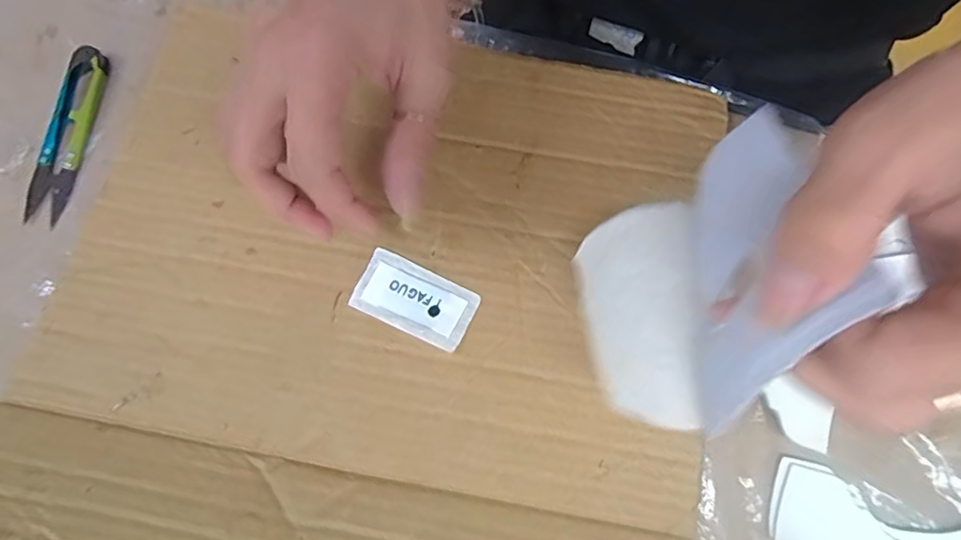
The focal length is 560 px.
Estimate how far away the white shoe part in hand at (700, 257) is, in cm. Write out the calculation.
Endpoints: (655, 424), (911, 241)
Physical span ≈ 10.7 cm
Apparent span = √((911 − 655)² + (424 − 241)²) = 315 px
Distance from the camera = focal length × physical span / apparent span = 560 × 10.7 / 315 = 19.0 cm
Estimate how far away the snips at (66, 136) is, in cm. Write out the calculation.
Endpoints: (84, 45), (27, 222)
Physical span ≈ 9.6 cm
Apparent span = √((84 − 27)² + (222 − 45)²) = 186 px
Distance from the camera = focal length × physical span / apparent span = 560 × 9.6 / 186 = 28.9 cm
